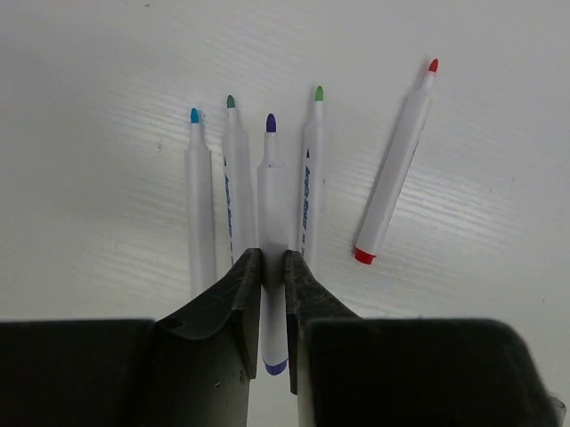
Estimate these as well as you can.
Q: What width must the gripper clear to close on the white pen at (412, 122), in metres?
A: 0.013 m
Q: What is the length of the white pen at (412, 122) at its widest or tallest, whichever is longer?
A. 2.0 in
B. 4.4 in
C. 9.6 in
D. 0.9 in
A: B
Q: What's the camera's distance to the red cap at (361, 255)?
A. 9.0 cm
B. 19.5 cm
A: B
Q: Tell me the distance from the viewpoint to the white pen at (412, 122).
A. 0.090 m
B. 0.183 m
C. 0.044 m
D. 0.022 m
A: B
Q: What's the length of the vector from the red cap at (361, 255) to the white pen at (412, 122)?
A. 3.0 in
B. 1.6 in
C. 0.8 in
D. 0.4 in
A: A
